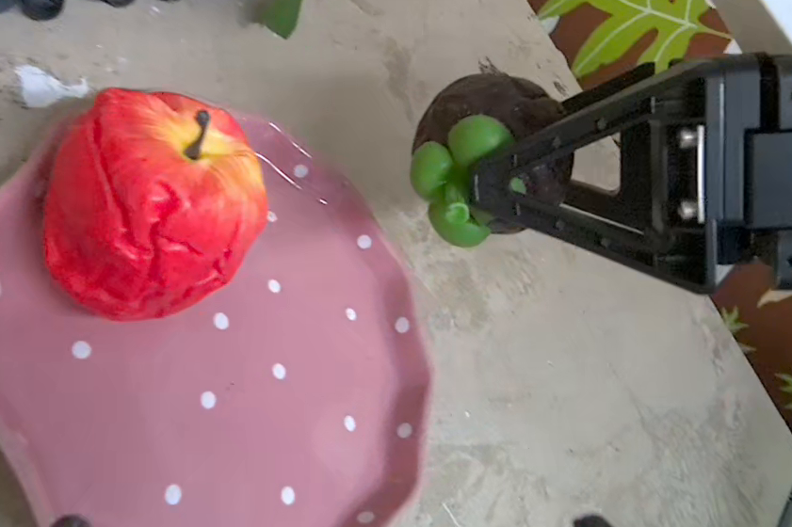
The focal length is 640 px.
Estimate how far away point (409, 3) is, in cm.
51.6
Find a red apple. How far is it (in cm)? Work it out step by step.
Position in the image: (150, 202)
Opposite edges: (44, 198), (271, 218)
Size in pixels = sqrt((271 - 44)^2 + (218 - 198)^2) = 228 px
Real size: about 7.2 cm
Distance from the camera = focal length * real size / size in pixels = 640 * 7.2 / 228 = 20.2 cm
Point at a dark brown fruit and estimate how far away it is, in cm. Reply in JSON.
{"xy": [493, 106], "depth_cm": 23.9}
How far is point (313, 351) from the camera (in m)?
0.28
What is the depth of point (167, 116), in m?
0.21
